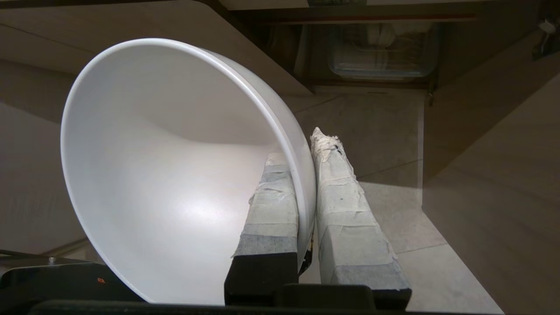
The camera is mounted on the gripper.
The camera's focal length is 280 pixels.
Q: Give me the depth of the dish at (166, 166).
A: 6.5 in
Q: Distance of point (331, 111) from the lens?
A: 43.4 in
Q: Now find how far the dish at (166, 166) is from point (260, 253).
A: 4.3 in
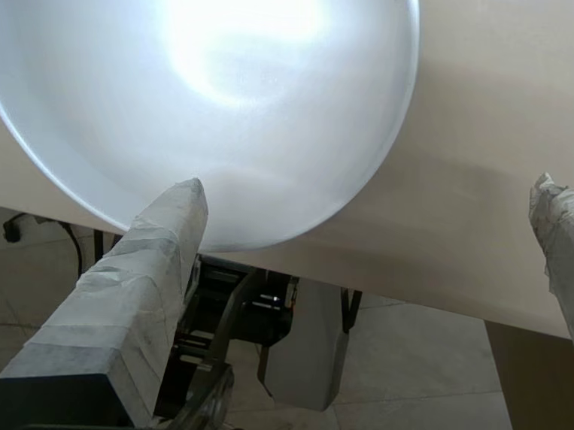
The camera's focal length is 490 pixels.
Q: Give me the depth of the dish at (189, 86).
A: 7.0 in
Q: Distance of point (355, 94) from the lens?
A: 6.2 in
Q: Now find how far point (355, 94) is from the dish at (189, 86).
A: 2.4 in
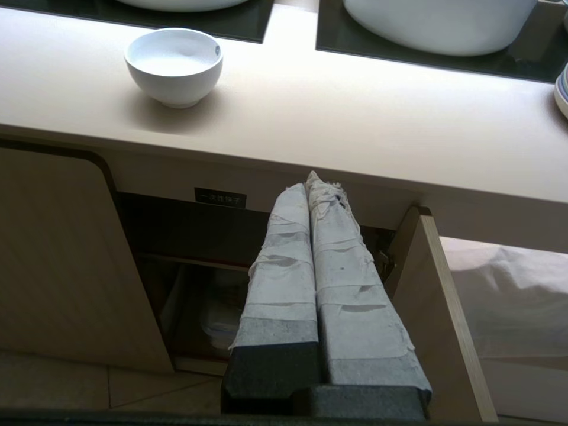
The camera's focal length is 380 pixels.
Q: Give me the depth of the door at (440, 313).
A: 15.4 in
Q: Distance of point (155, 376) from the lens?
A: 45.2 in
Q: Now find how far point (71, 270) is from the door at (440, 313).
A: 24.1 in
